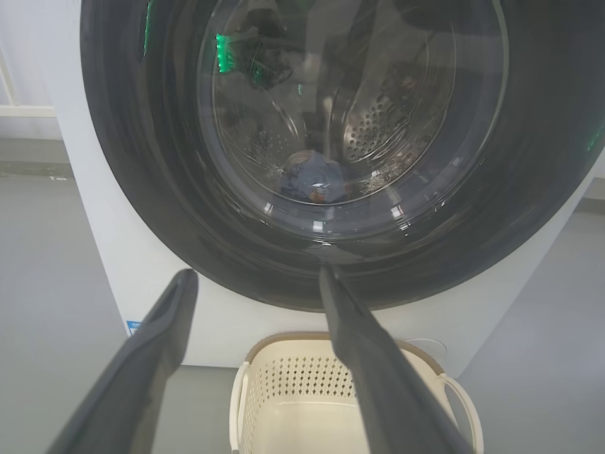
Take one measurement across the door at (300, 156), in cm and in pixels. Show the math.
True span ≈ 45.6 cm
Opposite edges: (105, 156), (597, 156)
Span in the image = 597 − 105 = 492 px
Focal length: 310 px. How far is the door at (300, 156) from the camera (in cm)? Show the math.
Distance = focal length × true span ÷ span in the image = 310 × 45.6 ÷ 492 = 28.7 cm
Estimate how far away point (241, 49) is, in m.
0.287
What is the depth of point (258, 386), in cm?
44.9
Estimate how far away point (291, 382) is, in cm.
48.2
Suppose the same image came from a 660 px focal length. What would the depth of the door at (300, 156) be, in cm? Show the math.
Distance = focal length × true span ÷ span in the image = 660 × 45.6 ÷ 492 = 61.2 cm
